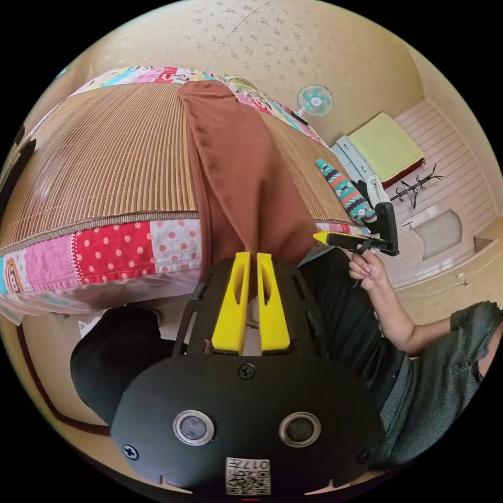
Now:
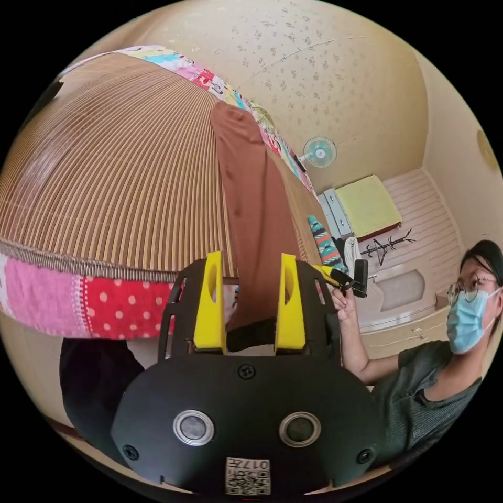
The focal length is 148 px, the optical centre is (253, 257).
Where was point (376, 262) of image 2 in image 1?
[409, 206]
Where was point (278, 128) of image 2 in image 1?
[264, 91]
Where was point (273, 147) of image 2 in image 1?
[261, 107]
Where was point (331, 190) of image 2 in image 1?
[344, 138]
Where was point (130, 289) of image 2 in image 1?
[104, 232]
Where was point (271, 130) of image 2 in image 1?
[255, 93]
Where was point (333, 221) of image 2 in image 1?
[354, 170]
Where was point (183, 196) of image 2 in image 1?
[150, 159]
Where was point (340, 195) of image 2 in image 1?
[354, 140]
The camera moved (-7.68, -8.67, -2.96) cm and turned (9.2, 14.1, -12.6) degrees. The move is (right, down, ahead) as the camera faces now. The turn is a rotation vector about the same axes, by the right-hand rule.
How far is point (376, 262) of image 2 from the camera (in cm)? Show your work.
In image 1: (409, 206)
Lens distortion: too large to triangulate
Estimated depth: about 199.7 cm
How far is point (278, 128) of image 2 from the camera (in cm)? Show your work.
In image 1: (264, 91)
Lens distortion: too large to triangulate
Estimated depth: about 123.7 cm
